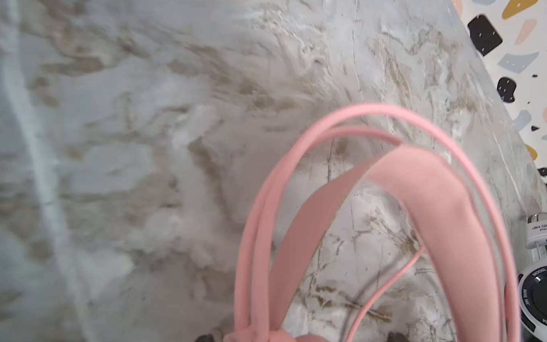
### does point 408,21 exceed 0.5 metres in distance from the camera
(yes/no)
No

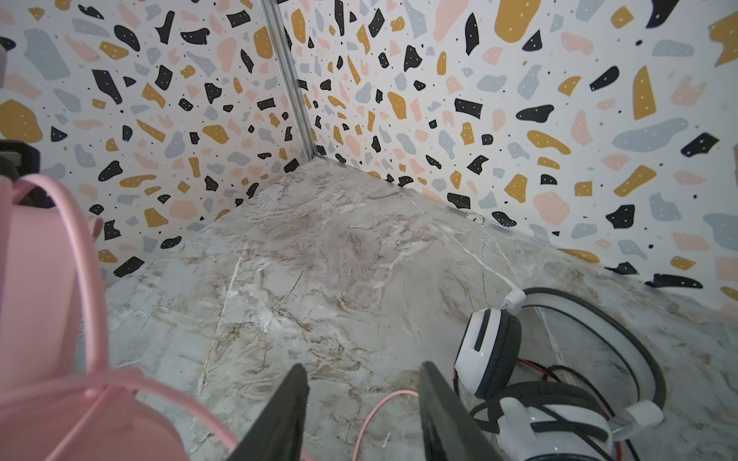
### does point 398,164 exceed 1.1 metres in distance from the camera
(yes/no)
No

